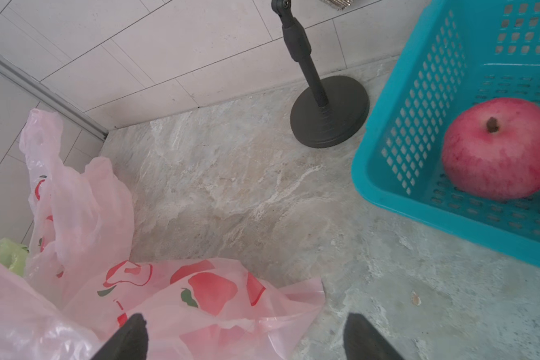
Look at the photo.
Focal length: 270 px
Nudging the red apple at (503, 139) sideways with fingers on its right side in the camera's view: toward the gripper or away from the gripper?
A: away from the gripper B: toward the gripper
B
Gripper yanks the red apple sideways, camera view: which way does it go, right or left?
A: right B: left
B
